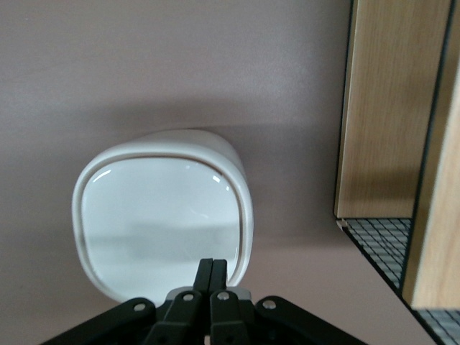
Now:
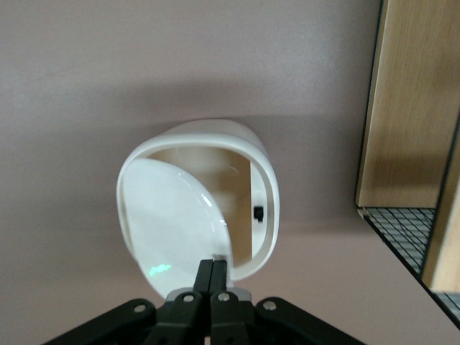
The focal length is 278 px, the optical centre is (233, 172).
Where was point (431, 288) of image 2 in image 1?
[412, 304]
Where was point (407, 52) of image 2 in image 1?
[379, 57]
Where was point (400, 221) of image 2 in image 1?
[380, 231]
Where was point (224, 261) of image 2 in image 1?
on the gripper
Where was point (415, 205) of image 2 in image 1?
[394, 216]
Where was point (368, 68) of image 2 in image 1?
[341, 74]
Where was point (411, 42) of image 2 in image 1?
[382, 47]
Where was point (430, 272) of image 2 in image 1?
[411, 287]
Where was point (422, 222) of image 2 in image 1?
[403, 232]
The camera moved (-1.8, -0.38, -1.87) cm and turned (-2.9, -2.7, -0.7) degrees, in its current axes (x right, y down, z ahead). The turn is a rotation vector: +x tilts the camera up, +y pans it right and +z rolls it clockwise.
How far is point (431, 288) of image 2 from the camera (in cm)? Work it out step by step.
Same point in image 1: (412, 304)
Lens distortion: small
Corrected for the turn = (412, 304) rotated by (2.9, 2.7, 0.7) degrees = (425, 293)
Parallax in x = 425 − 431 = -6 px, too small to triangulate
Depth ≈ 20.3 cm
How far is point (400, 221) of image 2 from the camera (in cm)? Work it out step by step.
Same point in image 1: (380, 231)
Lens distortion: small
Corrected for the turn = (380, 231) rotated by (2.9, 2.7, 0.7) degrees = (395, 220)
Parallax in x = 395 − 400 = -5 px, too small to triangulate
Depth ≈ 32.3 cm
